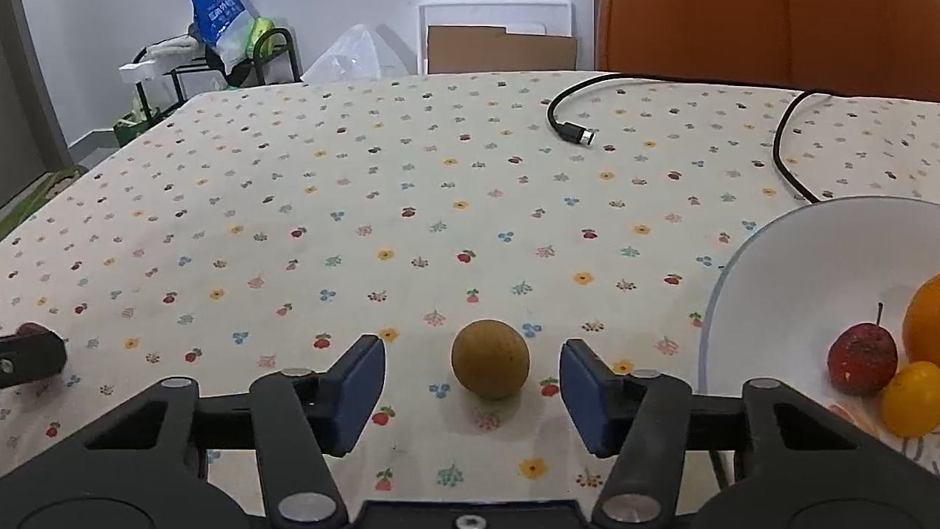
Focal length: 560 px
1. Would turning the camera right swing it toward or away from the small red fruit @ (x=861, y=360)?
Toward
2. Suppose the small red fruit @ (x=861, y=360) is dragged straight away from the brown round fruit @ (x=491, y=368). Which way does it move in the camera's view, right or left?
Right
3. Is a right pan the correct fix for the white plate @ (x=819, y=245) being off-centre?
Yes
